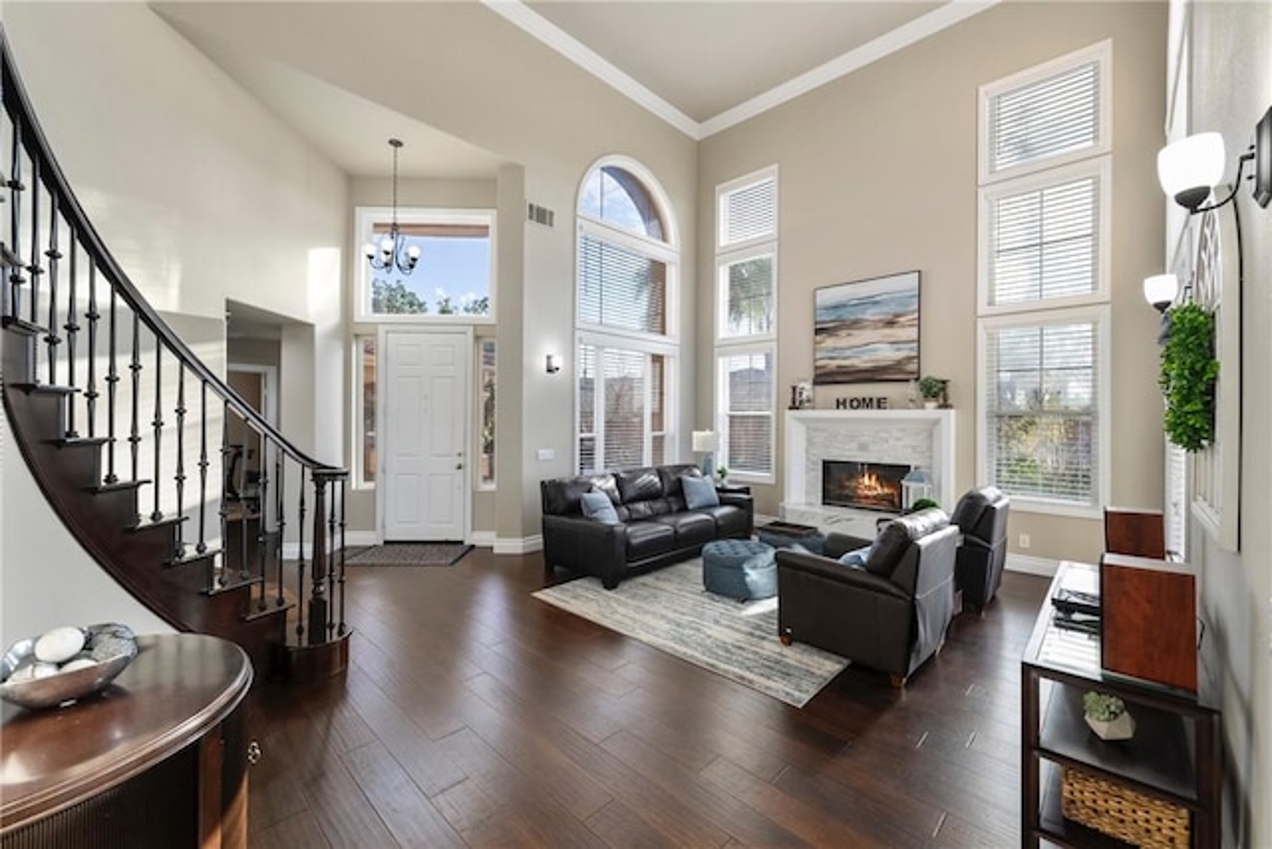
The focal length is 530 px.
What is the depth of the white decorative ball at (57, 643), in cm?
128.2
